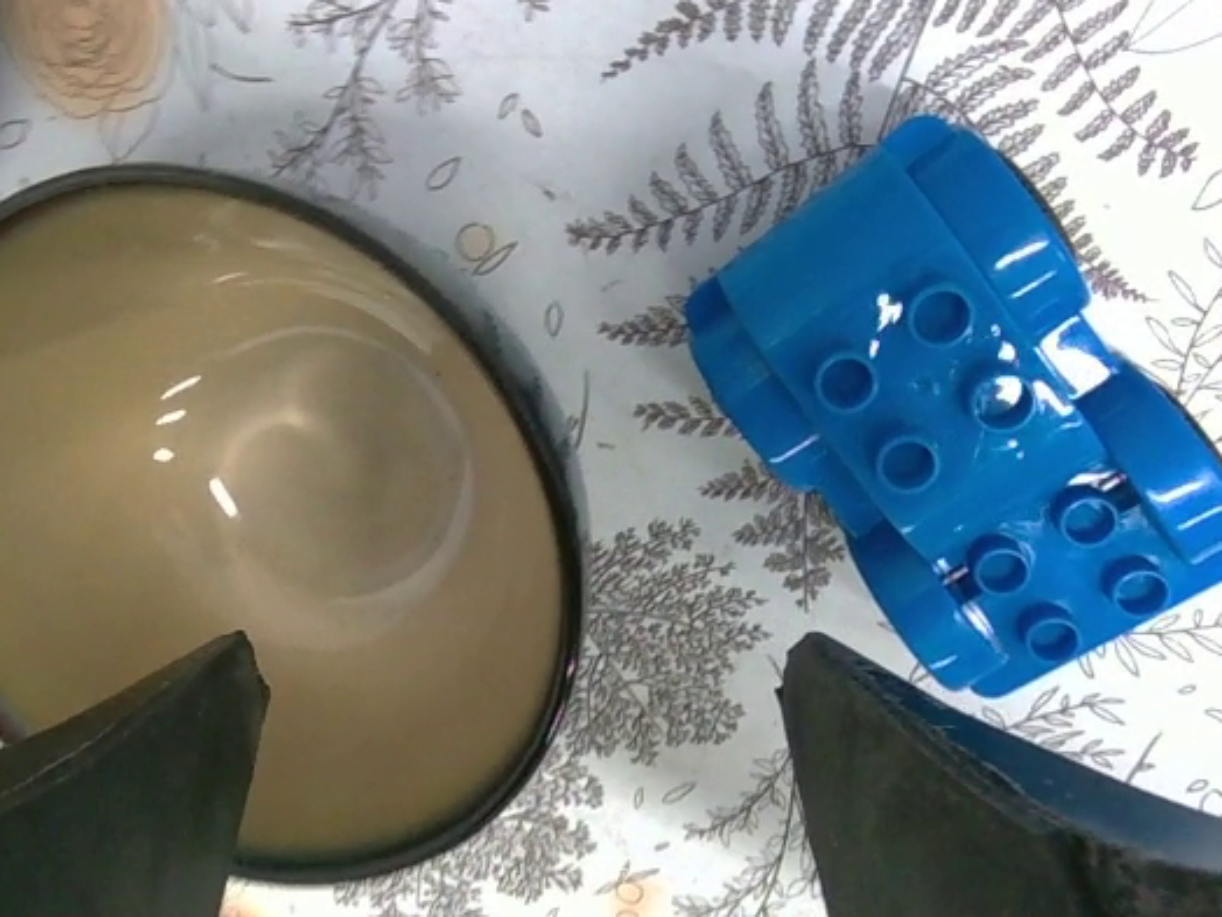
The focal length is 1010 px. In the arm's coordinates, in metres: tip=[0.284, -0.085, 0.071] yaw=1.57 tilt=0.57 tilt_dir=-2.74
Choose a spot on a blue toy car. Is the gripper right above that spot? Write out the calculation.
Blue toy car: pixel (924, 388)
Spot straight below the gripper: (535, 629)
Offset right in the picture ≈ 0.056 m
Offset up in the picture ≈ 0.036 m
Picture right, in the arm's axes = (cos(yaw), sin(yaw)) = (cos(1.57), sin(1.57)) = (0.001, 1.000)
Picture up, in the arm's axes = (-sin(yaw), cos(yaw)) = (-1.000, 0.001)
Move = offset right × picture right + offset up × picture up = 0.056 × (0.001, 1.000) + 0.036 × (-1.000, 0.001) = (-0.036, 0.056) m
Target = tip + move = (0.284, -0.085) + (-0.036, 0.056) = (0.248, -0.029) m
Distance to move = √((-0.036)² + 0.056²) = 0.067 m
Lined up (within 0.02 m)? 0.067 ≥ 0.02, so no
